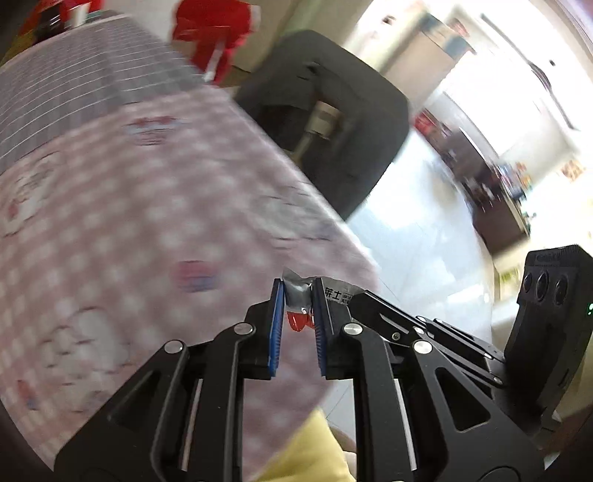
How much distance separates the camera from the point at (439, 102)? Around 3037 mm
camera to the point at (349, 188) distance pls Around 601 mm
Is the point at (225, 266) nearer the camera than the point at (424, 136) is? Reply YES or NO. YES
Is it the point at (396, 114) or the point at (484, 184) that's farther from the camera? The point at (484, 184)
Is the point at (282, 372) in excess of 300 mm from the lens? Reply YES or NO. NO
